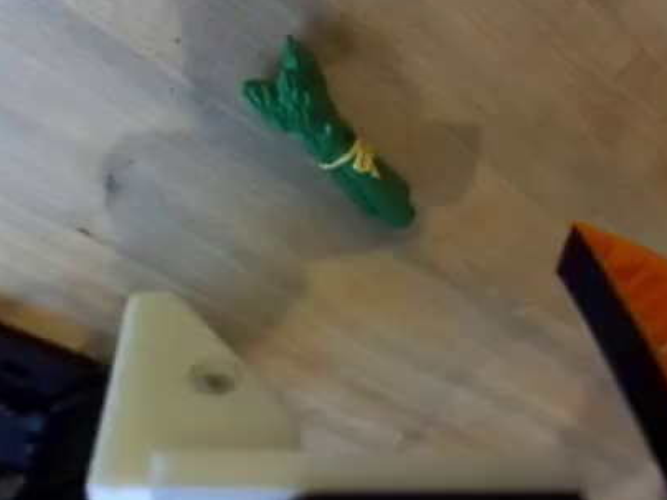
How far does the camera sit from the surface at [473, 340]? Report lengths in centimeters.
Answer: 36.6 centimeters
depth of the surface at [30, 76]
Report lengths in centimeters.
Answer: 24.6 centimeters
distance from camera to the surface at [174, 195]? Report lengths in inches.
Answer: 11.1 inches
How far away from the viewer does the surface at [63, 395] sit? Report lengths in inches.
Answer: 11.4 inches
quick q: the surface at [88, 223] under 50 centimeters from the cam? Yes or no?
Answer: yes
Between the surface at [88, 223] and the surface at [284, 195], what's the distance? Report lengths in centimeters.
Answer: 9.5 centimeters
